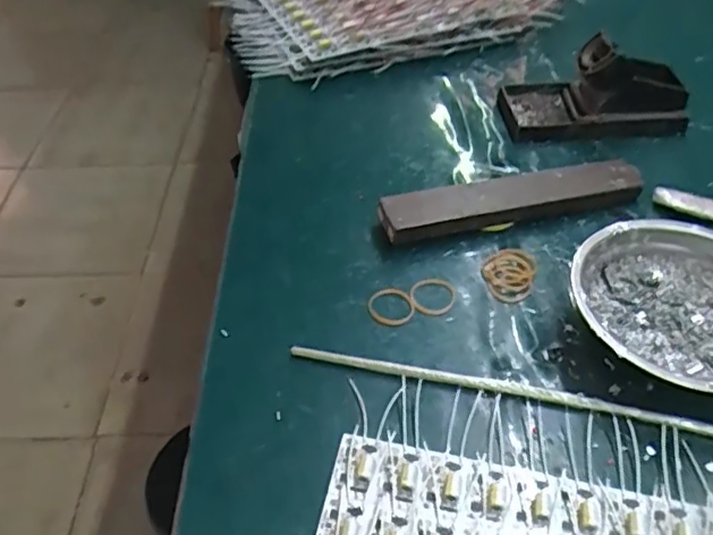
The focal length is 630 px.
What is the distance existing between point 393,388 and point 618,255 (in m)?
0.17

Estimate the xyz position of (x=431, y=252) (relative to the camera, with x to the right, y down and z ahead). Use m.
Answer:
(0.052, -0.011, 0.437)

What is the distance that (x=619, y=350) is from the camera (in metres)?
0.34

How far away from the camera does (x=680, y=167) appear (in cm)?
50.2

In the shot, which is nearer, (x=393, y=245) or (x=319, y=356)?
(x=319, y=356)

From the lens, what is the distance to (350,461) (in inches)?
13.16

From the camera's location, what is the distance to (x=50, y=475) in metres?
1.14

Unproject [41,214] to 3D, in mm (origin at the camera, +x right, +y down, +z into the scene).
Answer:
(-636, -106, 1282)

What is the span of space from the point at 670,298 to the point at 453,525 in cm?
20.9

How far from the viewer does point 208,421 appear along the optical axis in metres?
0.36

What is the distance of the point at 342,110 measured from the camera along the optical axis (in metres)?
0.56

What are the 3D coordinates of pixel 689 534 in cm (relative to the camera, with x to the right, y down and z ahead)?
(16.1, 12.9, 30.7)

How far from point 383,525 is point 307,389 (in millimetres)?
91

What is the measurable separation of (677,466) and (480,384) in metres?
0.11

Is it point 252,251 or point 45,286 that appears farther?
point 45,286

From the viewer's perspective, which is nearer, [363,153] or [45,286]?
[363,153]

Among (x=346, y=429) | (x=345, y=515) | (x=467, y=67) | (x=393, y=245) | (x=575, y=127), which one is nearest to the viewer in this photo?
(x=345, y=515)

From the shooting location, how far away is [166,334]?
4.205ft

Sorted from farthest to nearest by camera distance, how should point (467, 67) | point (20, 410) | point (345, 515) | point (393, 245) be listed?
point (20, 410), point (467, 67), point (393, 245), point (345, 515)

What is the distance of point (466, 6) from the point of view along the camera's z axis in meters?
0.63

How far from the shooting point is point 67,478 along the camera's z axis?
3.780 feet

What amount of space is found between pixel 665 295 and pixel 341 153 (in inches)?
10.60

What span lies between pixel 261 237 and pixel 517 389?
206 millimetres
